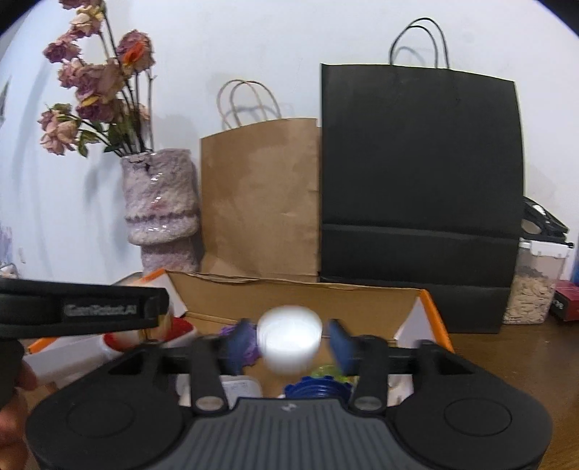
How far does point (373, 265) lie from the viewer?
0.306 metres

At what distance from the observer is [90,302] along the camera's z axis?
0.095m

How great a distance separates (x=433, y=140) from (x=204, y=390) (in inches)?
12.06

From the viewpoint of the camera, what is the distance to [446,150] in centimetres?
24.3

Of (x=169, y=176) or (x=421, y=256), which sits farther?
(x=169, y=176)

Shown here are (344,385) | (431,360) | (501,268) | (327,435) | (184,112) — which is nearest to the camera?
(327,435)

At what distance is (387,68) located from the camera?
239 mm

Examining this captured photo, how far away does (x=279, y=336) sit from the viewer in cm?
13.4

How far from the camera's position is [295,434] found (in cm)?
4.6

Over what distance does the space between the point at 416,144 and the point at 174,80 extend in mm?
461

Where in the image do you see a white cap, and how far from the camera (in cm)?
[289, 338], 13.3 cm

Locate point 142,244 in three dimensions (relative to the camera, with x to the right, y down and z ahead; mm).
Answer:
(-238, -26, 385)

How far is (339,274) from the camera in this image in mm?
320

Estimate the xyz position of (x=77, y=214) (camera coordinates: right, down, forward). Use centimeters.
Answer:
(-64.2, -14.1, 61.1)

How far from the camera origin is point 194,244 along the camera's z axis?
460mm

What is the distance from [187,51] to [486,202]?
1.860 ft

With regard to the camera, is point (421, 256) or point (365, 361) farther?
point (421, 256)

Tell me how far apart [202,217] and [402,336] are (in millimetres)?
359
